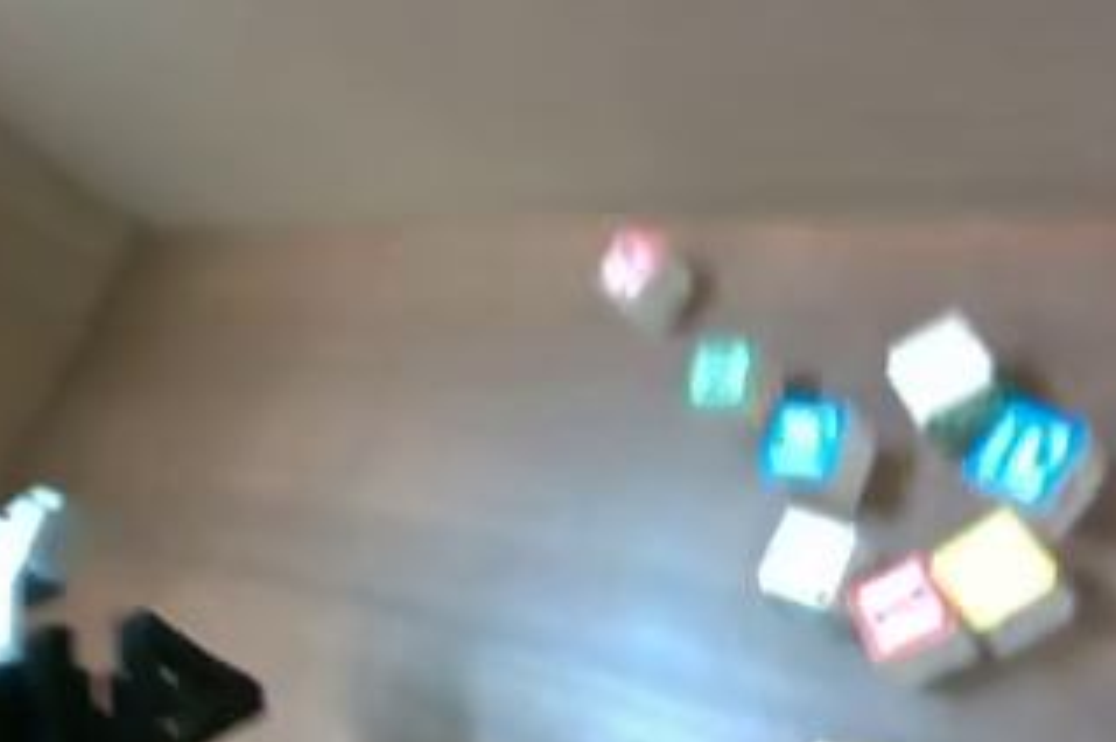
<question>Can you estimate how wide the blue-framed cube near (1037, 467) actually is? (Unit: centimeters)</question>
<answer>4</answer>
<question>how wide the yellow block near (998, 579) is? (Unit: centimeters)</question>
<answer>3</answer>
